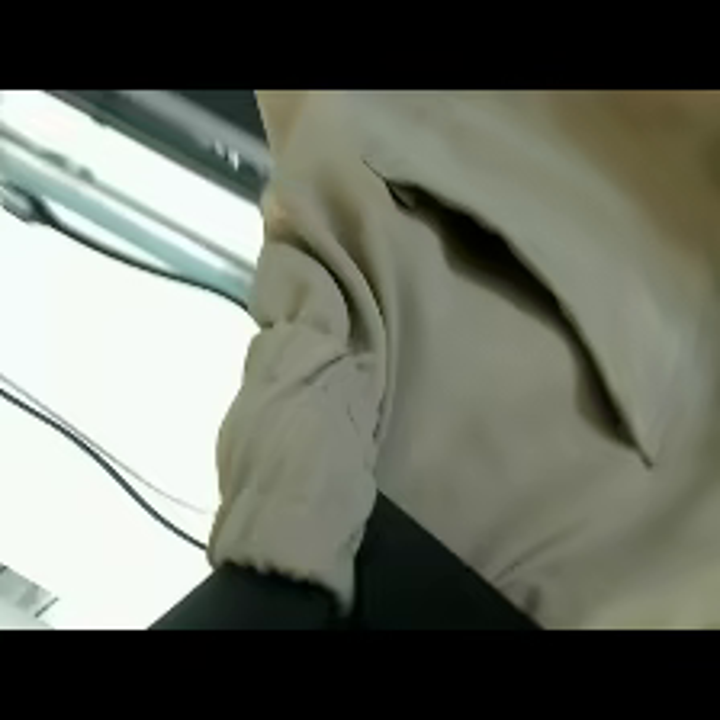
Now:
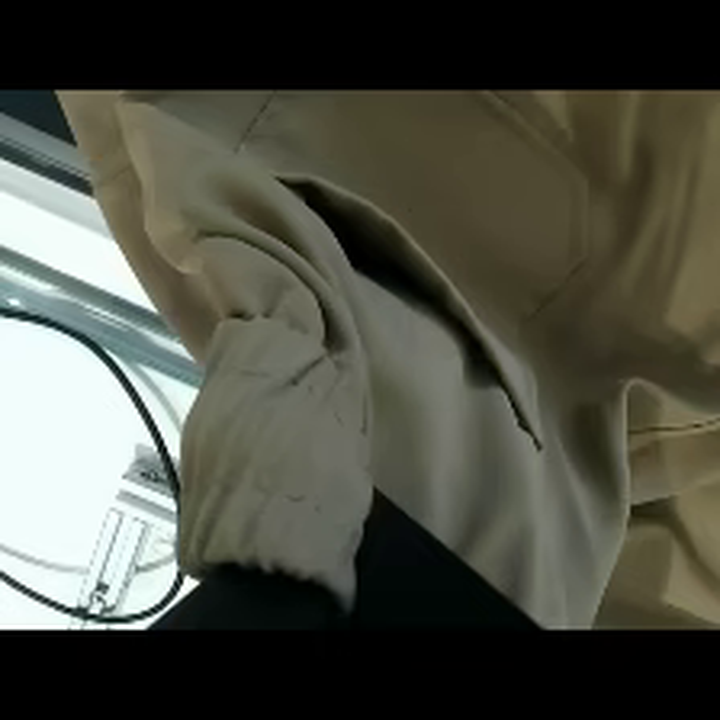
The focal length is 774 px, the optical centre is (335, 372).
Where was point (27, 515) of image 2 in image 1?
[169, 456]
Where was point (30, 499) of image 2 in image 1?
[173, 442]
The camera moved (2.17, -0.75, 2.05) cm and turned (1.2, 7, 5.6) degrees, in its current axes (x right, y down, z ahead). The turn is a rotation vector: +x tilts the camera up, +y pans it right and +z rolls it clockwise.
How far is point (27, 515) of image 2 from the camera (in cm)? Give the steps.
Same point in image 1: (169, 456)
Lens distortion: small
With the camera's turn undone = (169, 456) rotated by (-1.2, -7, -5.6) degrees = (77, 497)
Shift in x = 77 - 27 = 50 px
Pixels from centre = 77 - 335 = -258 px
Depth = (focal length * move right - pixels from centre * move ahead) / shift = (774 * 2.17 - (-258) * 2.05) / 50 = (1679.58 - (-528.9)) / 50 = 2208.48 / 50 = 44.2 cm
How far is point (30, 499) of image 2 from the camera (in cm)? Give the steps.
Same point in image 1: (173, 442)
Lens distortion: small
With the camera's turn undone = (173, 442) rotated by (-1.2, -7, -5.6) degrees = (80, 482)
Shift in x = 80 - 30 = 50 px
Pixels from centre = 80 - 335 = -255 px
Depth = (focal length * move right - pixels from centre * move ahead) / shift = (774 * 2.17 - (-255) * 2.05) / 50 = (1679.58 - (-522.75)) / 50 = 2202.33 / 50 = 44.0 cm
